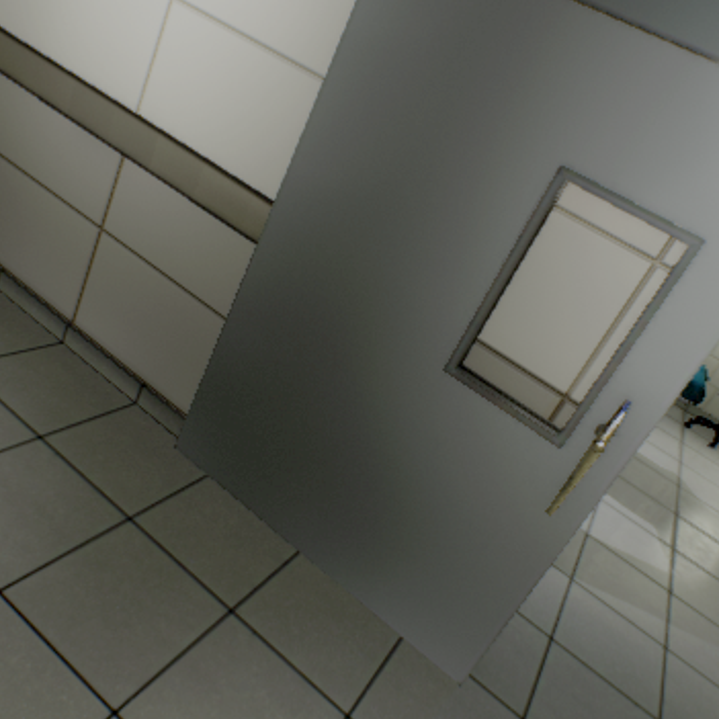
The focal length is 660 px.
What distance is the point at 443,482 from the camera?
2265 millimetres

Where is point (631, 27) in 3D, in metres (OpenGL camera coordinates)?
(0.74, 0.90, -1.71)

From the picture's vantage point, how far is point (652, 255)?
1880 mm

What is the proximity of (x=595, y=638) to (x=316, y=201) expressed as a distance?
7.44ft

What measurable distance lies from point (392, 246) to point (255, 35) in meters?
0.94

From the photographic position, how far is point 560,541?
83.4 inches

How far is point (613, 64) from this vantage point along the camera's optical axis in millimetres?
1747

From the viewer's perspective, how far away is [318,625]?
237 centimetres

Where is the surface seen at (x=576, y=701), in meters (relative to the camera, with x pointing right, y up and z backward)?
(0.85, -1.32, -2.60)

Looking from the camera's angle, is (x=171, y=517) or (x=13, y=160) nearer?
(x=171, y=517)

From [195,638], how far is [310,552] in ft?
1.94

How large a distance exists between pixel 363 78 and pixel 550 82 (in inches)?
23.7

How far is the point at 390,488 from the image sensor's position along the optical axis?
2370mm

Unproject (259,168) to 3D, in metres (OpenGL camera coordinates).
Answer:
(-0.37, 0.72, -2.43)

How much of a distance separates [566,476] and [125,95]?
7.34 ft

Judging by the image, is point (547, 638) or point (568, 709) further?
point (547, 638)

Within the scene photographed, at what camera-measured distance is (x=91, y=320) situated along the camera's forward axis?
3.01 meters

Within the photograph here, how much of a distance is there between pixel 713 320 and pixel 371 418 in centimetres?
113

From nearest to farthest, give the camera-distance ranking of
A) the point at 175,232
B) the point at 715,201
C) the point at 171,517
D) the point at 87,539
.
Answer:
the point at 715,201 → the point at 87,539 → the point at 171,517 → the point at 175,232

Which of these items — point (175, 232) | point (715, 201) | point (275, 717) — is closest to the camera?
point (715, 201)

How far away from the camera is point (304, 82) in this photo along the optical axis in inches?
89.3

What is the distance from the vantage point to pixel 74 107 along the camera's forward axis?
2.73m

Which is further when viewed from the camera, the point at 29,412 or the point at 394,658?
the point at 29,412
